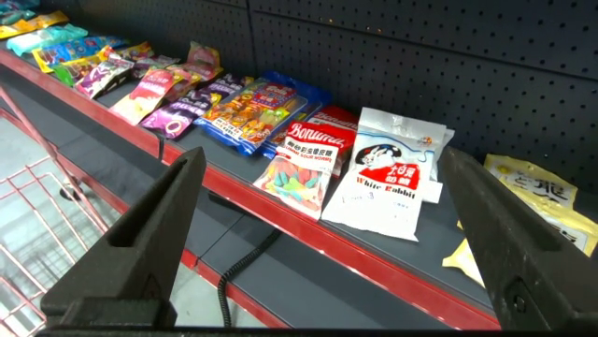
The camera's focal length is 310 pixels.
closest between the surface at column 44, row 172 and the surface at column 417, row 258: surface at column 417, row 258
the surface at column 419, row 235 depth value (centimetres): 43
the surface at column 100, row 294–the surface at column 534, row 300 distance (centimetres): 10
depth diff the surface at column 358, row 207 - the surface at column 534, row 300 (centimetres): 37
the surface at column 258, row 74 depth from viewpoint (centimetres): 77
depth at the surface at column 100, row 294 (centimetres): 6
